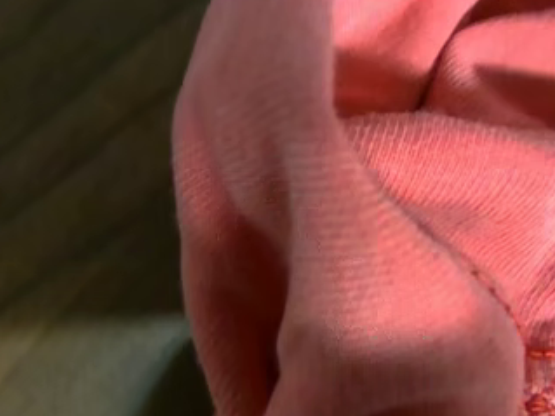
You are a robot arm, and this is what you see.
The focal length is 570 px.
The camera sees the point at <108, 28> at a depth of 148 millimeters.
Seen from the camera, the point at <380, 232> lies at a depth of 77 millimeters.
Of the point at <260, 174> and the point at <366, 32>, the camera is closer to the point at <260, 174>.
